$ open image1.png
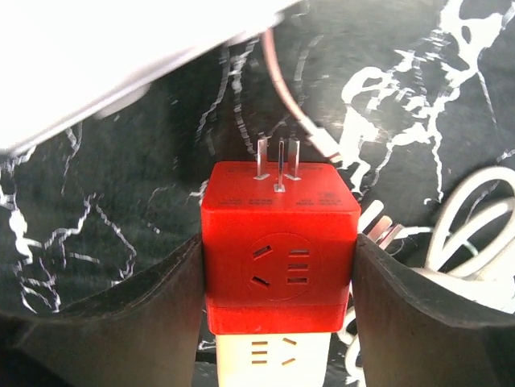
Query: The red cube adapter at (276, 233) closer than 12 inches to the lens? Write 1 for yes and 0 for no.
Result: 1
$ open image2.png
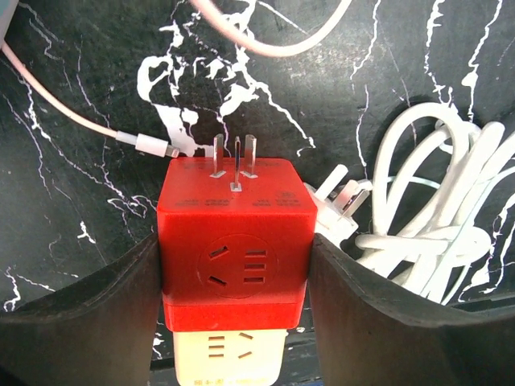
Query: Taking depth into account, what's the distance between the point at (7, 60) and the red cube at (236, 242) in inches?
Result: 4.8 inches
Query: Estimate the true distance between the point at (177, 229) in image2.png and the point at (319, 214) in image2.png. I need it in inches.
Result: 3.4 inches
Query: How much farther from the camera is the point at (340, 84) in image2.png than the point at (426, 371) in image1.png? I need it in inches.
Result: 3.9 inches
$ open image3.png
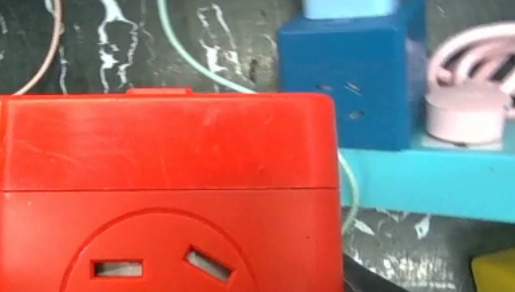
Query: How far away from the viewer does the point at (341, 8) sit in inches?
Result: 10.8 inches
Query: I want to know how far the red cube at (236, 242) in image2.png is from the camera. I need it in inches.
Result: 5.1 inches
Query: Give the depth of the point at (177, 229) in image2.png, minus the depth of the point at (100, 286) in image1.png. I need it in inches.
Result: -3.9 inches
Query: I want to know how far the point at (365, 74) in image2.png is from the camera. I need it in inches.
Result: 6.4 inches
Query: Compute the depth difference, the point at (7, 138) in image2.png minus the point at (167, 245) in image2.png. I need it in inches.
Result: 1.2 inches
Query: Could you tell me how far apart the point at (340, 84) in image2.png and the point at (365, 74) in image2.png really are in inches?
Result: 0.5 inches
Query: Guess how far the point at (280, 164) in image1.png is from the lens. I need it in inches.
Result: 6.2 inches
